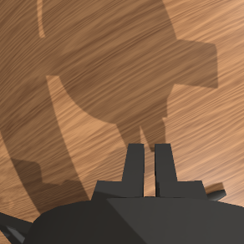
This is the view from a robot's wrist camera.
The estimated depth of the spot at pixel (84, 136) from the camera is 14.0 cm.
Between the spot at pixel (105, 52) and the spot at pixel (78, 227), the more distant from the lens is the spot at pixel (105, 52).
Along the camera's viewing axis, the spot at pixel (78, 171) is 15.0 cm out.
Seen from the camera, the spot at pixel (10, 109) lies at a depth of 15.3 cm.
